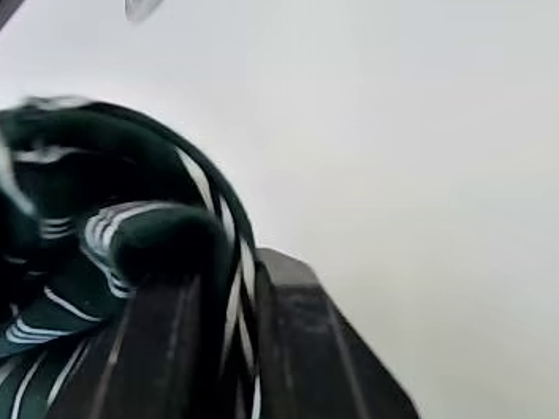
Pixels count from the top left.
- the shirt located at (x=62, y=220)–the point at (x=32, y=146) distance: 1.5 cm.
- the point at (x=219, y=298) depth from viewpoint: 7.6 cm.
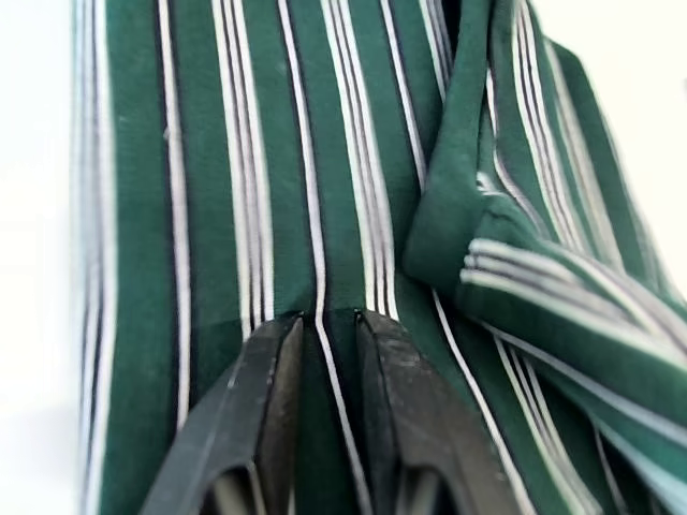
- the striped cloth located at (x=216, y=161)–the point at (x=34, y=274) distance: 5.4 cm.
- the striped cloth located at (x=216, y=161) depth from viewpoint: 9.3 cm.
